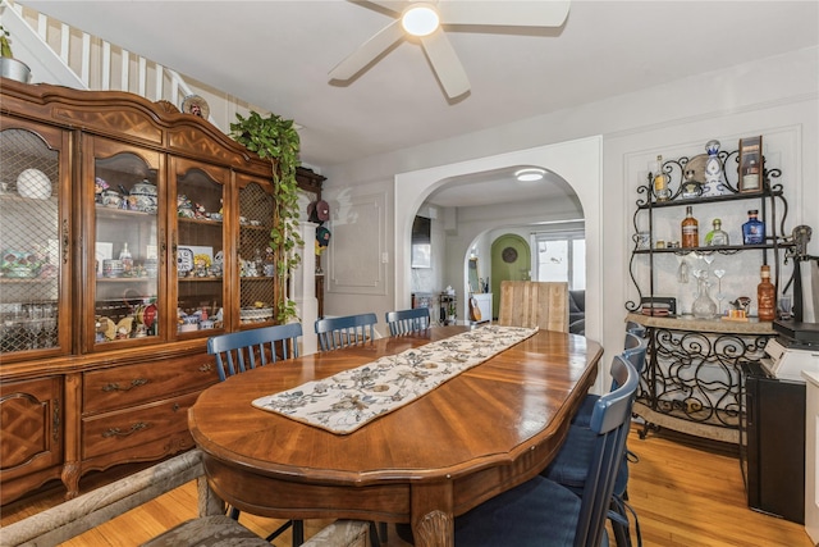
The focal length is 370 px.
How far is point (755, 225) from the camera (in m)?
2.412
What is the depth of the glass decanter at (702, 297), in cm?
260.9
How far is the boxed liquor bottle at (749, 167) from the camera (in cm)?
241.0
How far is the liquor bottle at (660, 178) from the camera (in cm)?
274.6
